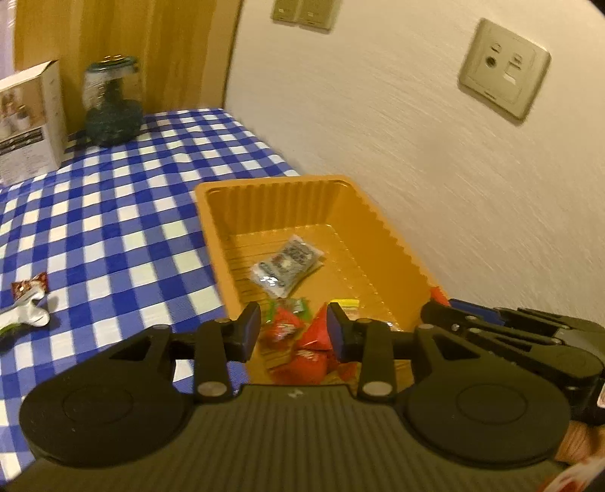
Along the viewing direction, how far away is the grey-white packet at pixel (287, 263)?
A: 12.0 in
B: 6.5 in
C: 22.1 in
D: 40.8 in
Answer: A
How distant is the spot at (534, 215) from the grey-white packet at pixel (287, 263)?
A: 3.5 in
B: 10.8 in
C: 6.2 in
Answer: B
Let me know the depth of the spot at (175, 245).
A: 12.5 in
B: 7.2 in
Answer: A
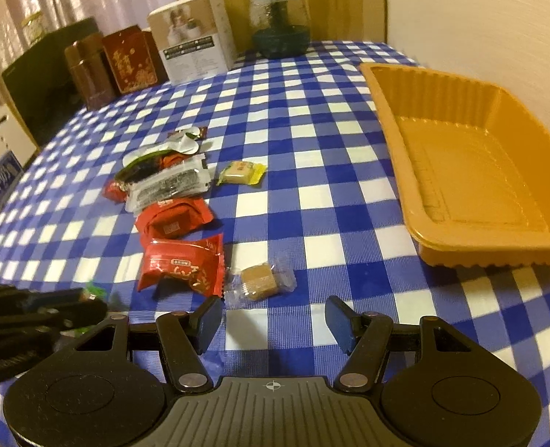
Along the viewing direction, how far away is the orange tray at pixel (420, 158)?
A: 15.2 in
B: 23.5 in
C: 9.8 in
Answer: C
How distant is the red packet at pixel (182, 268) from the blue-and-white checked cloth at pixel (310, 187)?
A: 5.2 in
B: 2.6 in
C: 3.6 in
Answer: A
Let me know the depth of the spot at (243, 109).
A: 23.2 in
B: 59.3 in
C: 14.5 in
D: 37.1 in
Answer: C
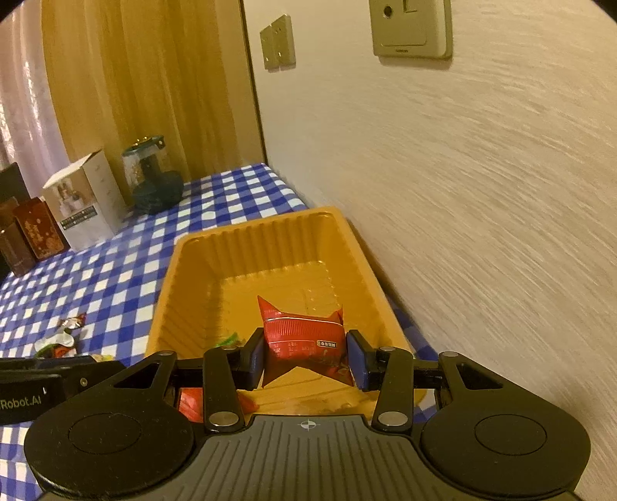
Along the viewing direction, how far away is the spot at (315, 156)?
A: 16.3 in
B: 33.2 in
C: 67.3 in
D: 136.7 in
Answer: A
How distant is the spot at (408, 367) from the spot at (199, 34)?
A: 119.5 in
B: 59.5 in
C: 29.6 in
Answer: C
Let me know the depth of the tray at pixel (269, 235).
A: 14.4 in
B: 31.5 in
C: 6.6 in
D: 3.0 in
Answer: A
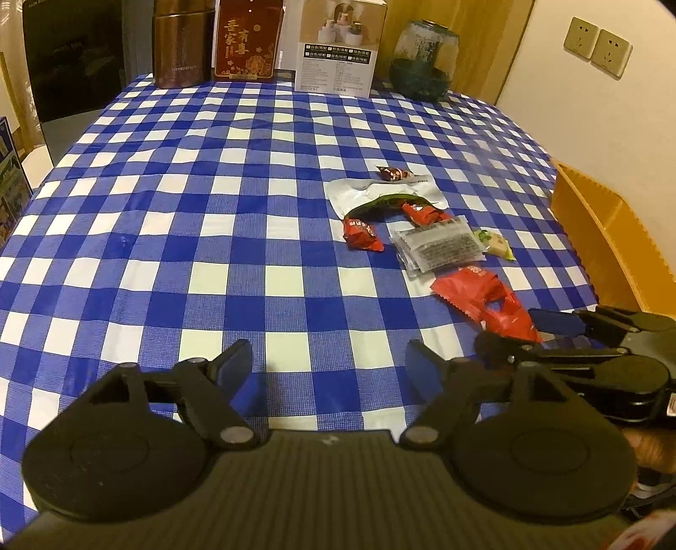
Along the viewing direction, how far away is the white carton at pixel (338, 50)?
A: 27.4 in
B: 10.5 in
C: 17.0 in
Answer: C
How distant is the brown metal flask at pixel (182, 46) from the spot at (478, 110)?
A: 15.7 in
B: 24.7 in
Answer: B
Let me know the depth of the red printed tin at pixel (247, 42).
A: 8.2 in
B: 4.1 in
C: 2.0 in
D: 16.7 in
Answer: D
